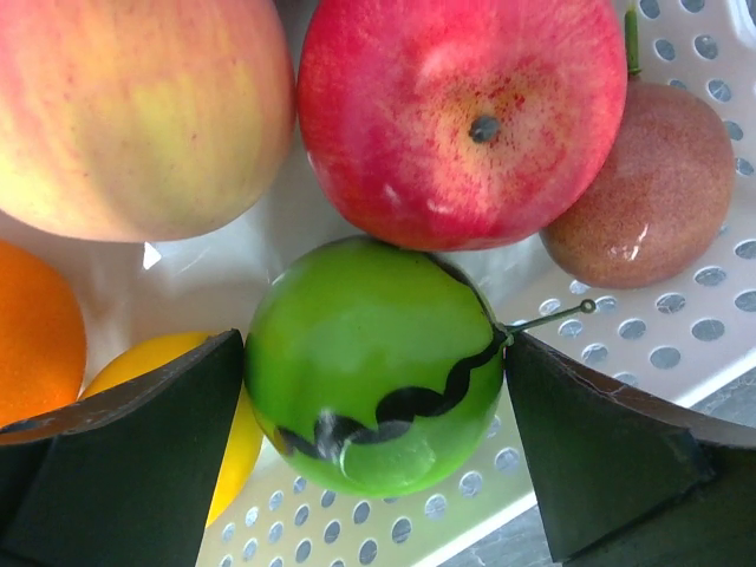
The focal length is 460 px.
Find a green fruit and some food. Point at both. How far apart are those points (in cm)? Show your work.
Green fruit: pixel (376, 343), depth: about 11.7 cm
Food: pixel (148, 111), depth: about 8.5 cm
Gap across the image: about 6.3 cm
Depth gap = 11.7 - 8.5 = 3.2 cm
Straight-line distance = sqrt(gap across the image^2 + depth gap^2) = sqrt(6.3^2 + 3.2^2) = 7.1 cm
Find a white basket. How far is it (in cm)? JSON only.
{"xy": [148, 289], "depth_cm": 17.9}
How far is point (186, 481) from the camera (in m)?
0.106
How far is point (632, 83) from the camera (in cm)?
13.8
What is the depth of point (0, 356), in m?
0.120
